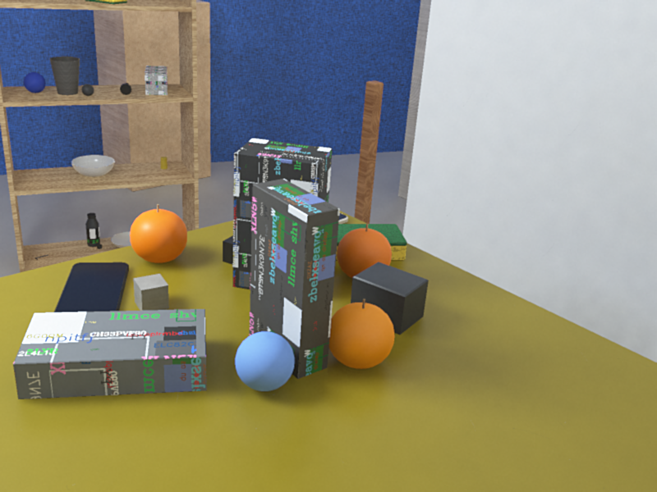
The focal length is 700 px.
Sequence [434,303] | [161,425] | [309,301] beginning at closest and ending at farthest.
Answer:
[161,425], [309,301], [434,303]

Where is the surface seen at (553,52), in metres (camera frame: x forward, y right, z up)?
(1.036, 0.336, 0.288)

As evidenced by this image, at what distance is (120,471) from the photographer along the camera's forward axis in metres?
0.565

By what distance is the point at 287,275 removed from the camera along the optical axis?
0.668 metres

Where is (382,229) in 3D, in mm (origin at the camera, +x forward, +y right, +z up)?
(987, 76, 24)

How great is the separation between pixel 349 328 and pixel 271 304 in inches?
3.29

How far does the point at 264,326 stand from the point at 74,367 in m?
0.191

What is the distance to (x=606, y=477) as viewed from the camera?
596 mm

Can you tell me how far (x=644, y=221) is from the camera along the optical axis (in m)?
0.991

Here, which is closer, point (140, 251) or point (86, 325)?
point (86, 325)

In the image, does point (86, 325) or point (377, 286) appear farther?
point (377, 286)

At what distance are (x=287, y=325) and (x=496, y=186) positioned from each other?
0.607 meters

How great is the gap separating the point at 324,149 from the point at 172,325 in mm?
277

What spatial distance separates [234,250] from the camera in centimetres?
83.9

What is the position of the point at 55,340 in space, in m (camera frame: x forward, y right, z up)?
(0.658, -0.258, -0.090)

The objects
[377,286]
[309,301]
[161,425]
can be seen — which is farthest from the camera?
[377,286]

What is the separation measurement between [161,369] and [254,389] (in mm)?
89

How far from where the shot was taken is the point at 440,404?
673 millimetres

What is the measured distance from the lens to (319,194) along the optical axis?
0.797 m

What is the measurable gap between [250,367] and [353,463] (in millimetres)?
129

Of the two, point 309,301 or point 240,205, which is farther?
point 240,205

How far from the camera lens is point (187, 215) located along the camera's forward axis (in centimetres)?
265.4

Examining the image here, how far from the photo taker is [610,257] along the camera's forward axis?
1043 mm
